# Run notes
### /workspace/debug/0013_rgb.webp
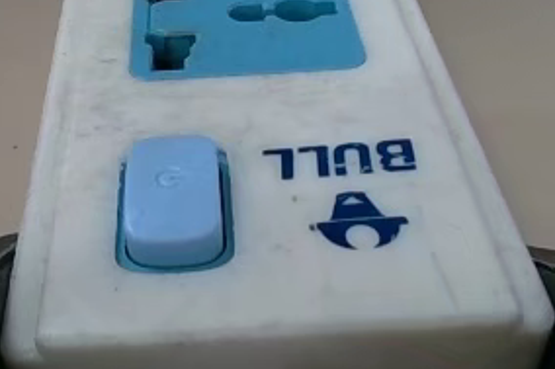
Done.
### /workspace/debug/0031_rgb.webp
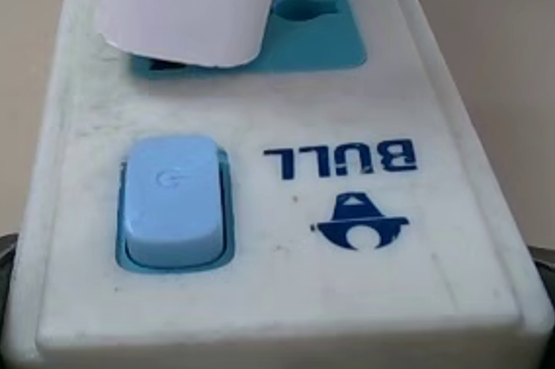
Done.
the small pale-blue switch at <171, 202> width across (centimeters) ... 1.2
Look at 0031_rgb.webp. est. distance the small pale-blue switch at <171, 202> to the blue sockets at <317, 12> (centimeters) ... 4.8
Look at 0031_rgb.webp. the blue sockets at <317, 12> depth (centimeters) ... 11.7
